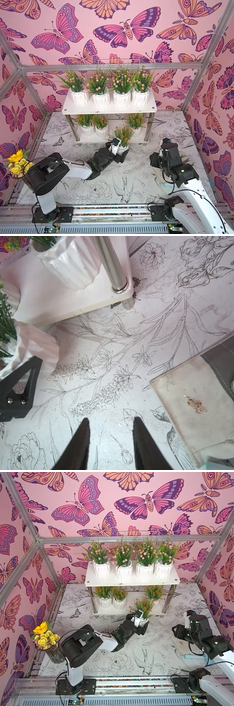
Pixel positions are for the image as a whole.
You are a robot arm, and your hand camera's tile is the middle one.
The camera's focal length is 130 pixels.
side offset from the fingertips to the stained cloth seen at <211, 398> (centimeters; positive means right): 15.3
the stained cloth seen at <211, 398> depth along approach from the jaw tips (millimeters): 88
